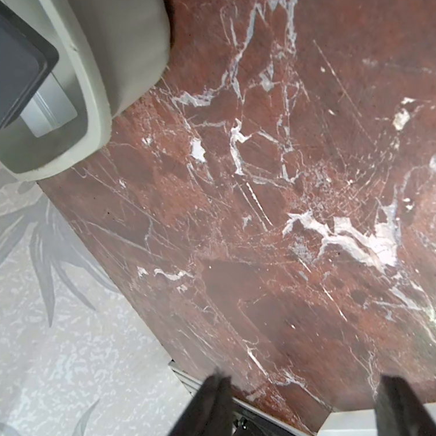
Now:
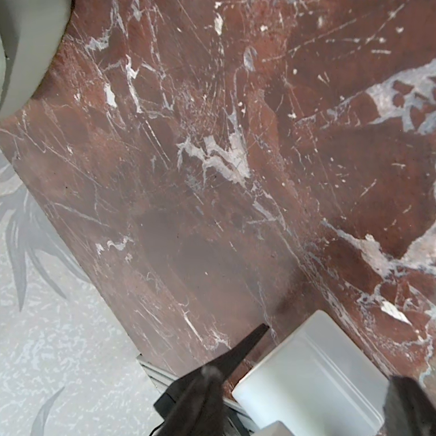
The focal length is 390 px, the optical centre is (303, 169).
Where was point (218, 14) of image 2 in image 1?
[405, 110]
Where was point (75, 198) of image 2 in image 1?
[119, 224]
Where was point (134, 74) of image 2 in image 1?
[242, 139]
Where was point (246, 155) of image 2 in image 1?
[397, 246]
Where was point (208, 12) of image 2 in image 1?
[388, 105]
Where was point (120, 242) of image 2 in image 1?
[173, 273]
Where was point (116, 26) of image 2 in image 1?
[228, 89]
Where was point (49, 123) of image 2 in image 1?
[99, 155]
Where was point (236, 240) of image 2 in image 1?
[350, 311]
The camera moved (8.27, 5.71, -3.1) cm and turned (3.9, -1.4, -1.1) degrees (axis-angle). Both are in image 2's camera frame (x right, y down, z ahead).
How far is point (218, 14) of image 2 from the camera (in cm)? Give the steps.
Same point in image 1: (405, 110)
Lens distortion: small, but non-square pixels can throw off triangulation
Depth ~ 18.1 cm
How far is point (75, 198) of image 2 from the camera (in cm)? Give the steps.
Same point in image 1: (119, 224)
Lens distortion: small
With the camera's turn undone = (119, 224) rotated by (-3.9, 1.4, 1.1) degrees = (127, 247)
Parallax in x = 127 - 75 = 52 px
Pixels from centre = 127 - 303 = -176 px
Depth = (focal length * move right - pixels from centre * move ahead) / parallax = (390 * 8.27 - (-176) * (-3.1)) / 52 = (3225.3 - 545.6) / 52 = 2679.7 / 52 = 51.5 cm
